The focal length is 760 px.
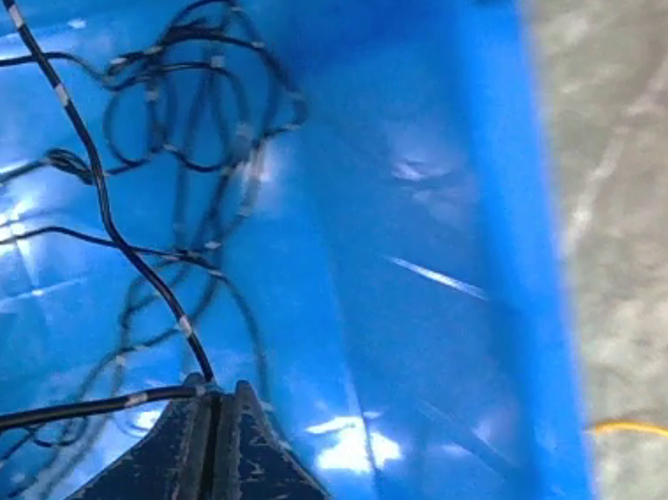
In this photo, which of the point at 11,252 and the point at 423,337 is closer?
the point at 423,337

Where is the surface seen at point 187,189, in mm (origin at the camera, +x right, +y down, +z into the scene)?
(-42, -17, 215)

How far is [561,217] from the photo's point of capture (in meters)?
0.257

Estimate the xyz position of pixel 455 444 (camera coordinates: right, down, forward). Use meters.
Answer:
(0.027, 0.043, 0.169)

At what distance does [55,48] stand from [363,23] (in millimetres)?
91

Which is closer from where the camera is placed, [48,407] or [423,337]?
[423,337]

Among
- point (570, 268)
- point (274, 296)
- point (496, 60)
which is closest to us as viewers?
point (496, 60)

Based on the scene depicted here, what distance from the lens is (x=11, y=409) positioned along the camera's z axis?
209 mm

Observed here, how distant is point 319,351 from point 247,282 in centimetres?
3.2

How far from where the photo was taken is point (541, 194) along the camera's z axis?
127 millimetres

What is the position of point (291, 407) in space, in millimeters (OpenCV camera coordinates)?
(-13, 49, 234)

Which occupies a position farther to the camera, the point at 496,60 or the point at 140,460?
the point at 496,60

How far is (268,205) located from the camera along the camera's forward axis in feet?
0.734

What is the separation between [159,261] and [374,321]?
64 millimetres

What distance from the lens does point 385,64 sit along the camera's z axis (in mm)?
151

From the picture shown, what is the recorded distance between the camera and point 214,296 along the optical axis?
0.222 meters

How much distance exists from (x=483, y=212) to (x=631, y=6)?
16.0 centimetres

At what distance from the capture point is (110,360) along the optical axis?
0.215 metres

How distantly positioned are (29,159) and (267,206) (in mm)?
68

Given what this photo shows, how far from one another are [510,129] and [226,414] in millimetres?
63

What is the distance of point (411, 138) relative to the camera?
0.149m

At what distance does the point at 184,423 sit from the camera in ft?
0.362

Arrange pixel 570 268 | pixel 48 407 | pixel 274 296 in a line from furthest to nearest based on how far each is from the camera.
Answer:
pixel 570 268, pixel 274 296, pixel 48 407
